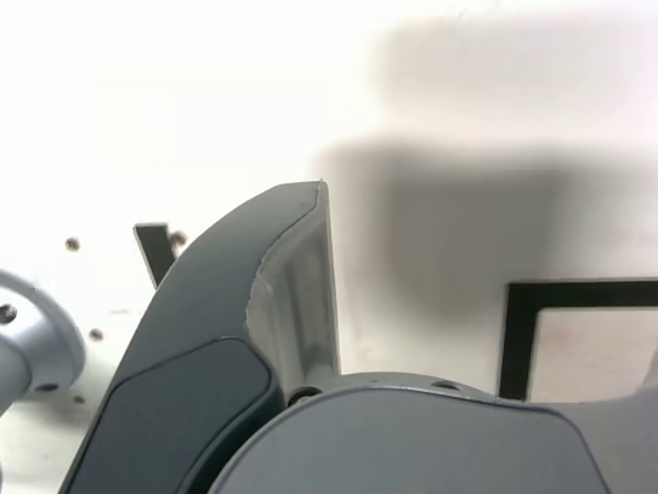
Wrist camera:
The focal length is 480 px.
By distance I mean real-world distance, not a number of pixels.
Next, the distance between pixel (74, 242) and pixel (460, 237). Roughly is fine. roughly 21 centimetres
what depth is pixel (460, 237) at
Roughly is fine. roughly 23 centimetres
What's the depth of pixel (458, 145) in this frame? Roughly is fine. roughly 21 centimetres
is pixel (222, 121) closer than 50 centimetres to the camera
Reply YES or NO. YES
Pixel (228, 209) or pixel (645, 124), farther from camera? pixel (228, 209)
Less than 9.5 centimetres from the camera: is that where pixel (385, 114) is? Reply YES or NO. NO
What's the camera depth reading for pixel (74, 242)? Roughly is fine. roughly 26 centimetres
